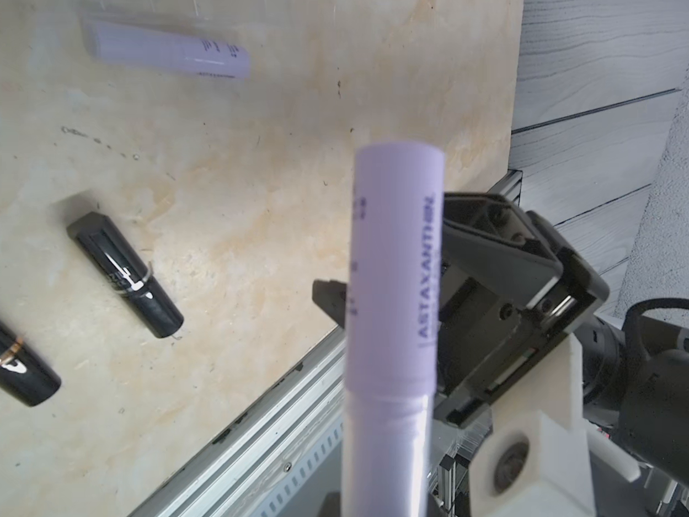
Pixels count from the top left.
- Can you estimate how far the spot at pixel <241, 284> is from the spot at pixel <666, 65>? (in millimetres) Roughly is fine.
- 654 millimeters.
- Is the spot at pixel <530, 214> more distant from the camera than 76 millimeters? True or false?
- True.
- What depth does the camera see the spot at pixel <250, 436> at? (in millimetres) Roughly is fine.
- 328 millimeters.
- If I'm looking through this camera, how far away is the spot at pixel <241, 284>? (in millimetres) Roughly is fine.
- 287 millimeters.
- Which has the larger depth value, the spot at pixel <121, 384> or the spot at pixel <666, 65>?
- The spot at pixel <666, 65>.
